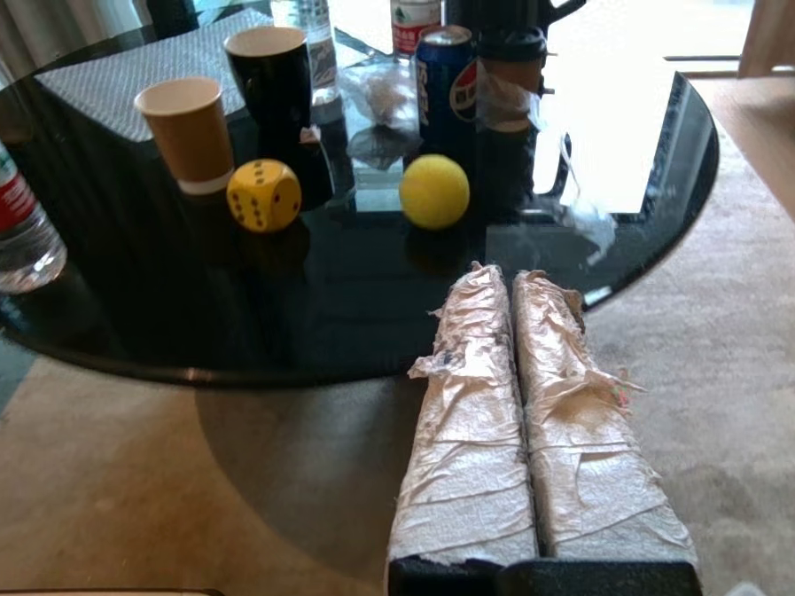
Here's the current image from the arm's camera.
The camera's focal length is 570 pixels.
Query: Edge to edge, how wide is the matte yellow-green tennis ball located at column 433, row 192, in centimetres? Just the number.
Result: 6.4
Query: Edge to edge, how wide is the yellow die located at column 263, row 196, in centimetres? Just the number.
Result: 6.9
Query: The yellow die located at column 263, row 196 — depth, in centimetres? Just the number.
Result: 52.2
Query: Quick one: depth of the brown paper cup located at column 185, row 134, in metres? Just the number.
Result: 0.551
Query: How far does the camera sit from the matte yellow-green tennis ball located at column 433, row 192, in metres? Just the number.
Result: 0.514
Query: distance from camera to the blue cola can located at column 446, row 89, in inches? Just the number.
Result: 24.0
